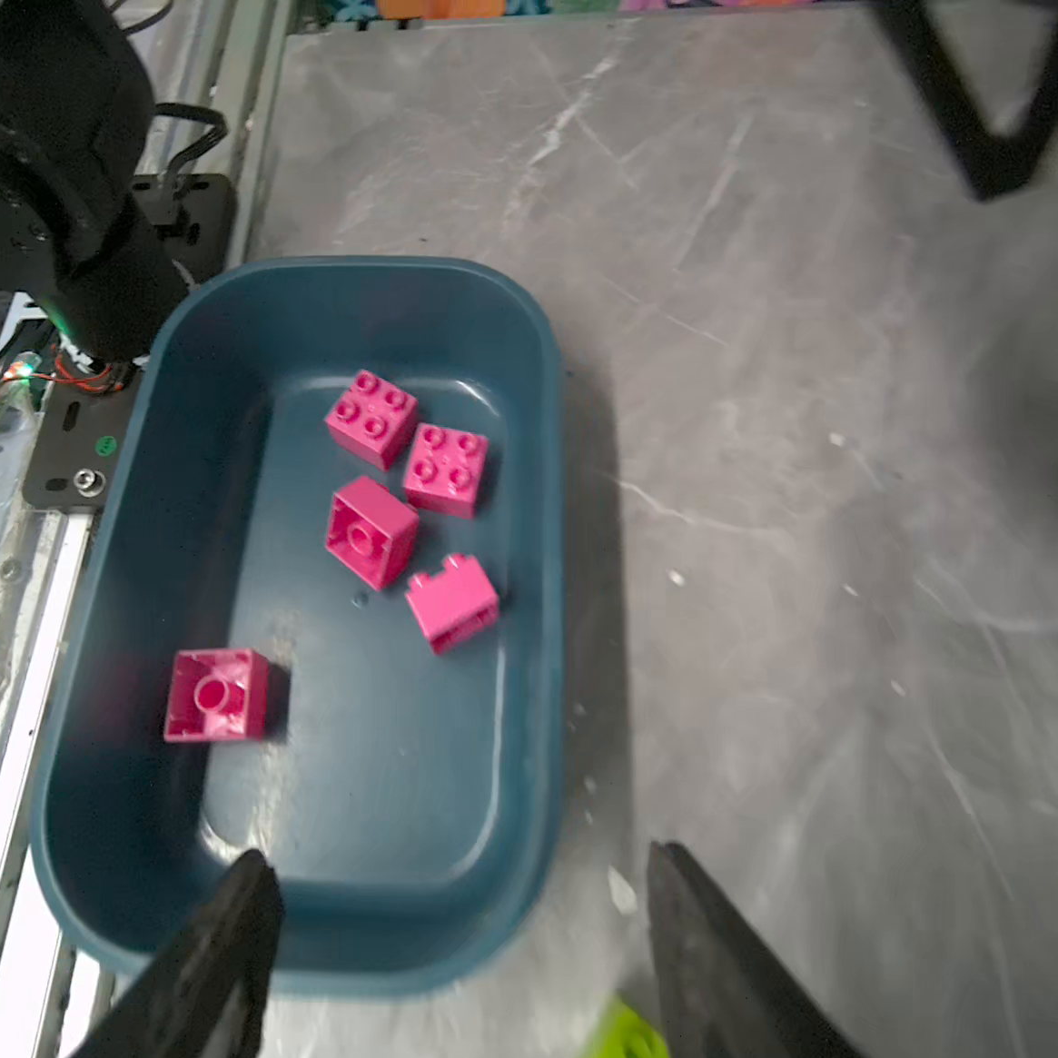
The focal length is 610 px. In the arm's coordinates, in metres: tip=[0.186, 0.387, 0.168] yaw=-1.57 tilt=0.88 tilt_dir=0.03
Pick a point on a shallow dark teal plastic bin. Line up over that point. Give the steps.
Shallow dark teal plastic bin: at (397, 796)
Going straight down, the gripper lands at: (465, 835)
Error right in the image: about -0.027 m
Error up in the image: about 0.013 m
Image right, in the arm's axes = (cos(yaw), sin(yaw)) = (cos(-1.57), sin(-1.57)) = (0.001, -1.000)
Image up, in the arm's axes = (-sin(yaw), cos(yaw)) = (1.000, 0.001)
Move = error right * image right + error up * image up = -0.027 * (0.001, -1.000) + 0.013 * (1.000, 0.001) = (0.013, 0.027) m
Target = tip + move = (0.186, 0.387) + (0.013, 0.027) = (0.199, 0.414) m
Distance to move = sqrt(0.013^2 + 0.027^2) = 0.030 m
Lined up to begin with (within 0.02 m)? 0.030 >= 0.02, so no
